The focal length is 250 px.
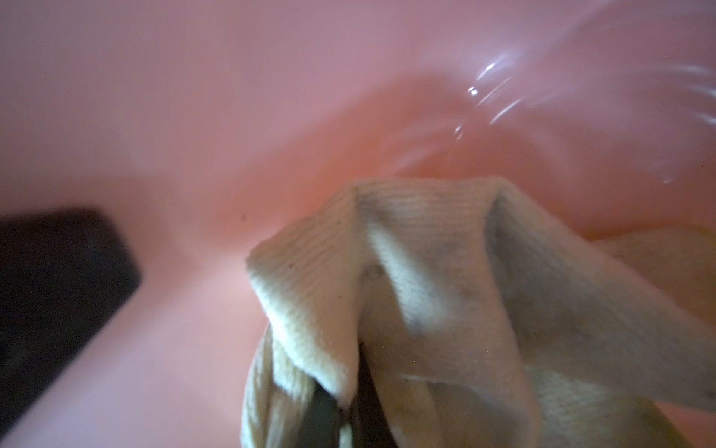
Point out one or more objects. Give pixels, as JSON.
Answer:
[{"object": "pink inner wall", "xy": [194, 116]}, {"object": "crumpled cloth", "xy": [446, 290]}]

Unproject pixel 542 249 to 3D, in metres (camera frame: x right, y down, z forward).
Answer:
(0.053, 0.007, 0.068)

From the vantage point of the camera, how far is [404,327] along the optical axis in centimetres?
8.4

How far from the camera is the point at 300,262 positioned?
0.071 metres

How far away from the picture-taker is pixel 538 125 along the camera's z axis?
0.075 m

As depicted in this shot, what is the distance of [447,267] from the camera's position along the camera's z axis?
7.2cm

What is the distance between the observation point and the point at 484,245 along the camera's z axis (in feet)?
0.229

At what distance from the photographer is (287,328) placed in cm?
7.1

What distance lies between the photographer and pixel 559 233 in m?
0.067

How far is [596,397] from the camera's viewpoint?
7.6cm

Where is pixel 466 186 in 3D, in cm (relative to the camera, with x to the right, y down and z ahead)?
(3.2, -0.8, 6.8)

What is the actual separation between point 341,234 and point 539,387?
3.13 inches

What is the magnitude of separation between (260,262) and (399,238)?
40mm

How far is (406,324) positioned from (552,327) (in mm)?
42
